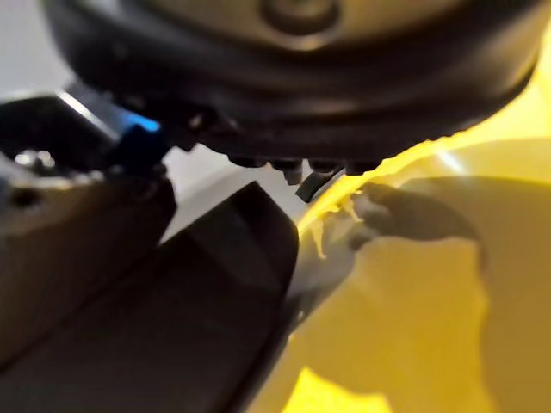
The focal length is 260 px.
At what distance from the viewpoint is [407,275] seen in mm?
78

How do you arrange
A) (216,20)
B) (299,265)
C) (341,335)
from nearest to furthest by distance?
1. (216,20)
2. (341,335)
3. (299,265)

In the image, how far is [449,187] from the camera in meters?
0.097

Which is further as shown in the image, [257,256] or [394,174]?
[394,174]

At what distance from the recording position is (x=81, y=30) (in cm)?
3.9

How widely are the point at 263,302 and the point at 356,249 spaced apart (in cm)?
4.0

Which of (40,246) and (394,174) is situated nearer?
(40,246)

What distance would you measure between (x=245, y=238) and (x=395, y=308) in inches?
1.77

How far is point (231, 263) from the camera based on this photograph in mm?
68

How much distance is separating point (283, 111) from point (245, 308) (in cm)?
4.7

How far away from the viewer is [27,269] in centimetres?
3.9

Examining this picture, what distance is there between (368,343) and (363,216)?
4.9 cm

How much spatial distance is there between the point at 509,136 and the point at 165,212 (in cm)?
13.0

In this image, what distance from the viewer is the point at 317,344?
7.1 centimetres

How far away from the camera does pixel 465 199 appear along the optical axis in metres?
0.090

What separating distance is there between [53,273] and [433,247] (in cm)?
9.3

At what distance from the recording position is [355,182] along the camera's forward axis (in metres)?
0.120

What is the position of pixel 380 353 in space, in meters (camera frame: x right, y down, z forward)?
(0.025, 0.035, 0.065)

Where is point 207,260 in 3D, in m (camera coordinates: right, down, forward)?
(-0.018, 0.012, 0.064)

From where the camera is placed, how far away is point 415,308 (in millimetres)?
69

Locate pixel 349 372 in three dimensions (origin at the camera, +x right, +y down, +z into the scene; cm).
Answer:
(1.7, 4.0, 6.5)

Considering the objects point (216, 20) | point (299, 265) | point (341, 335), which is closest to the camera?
point (216, 20)

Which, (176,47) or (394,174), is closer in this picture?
(176,47)
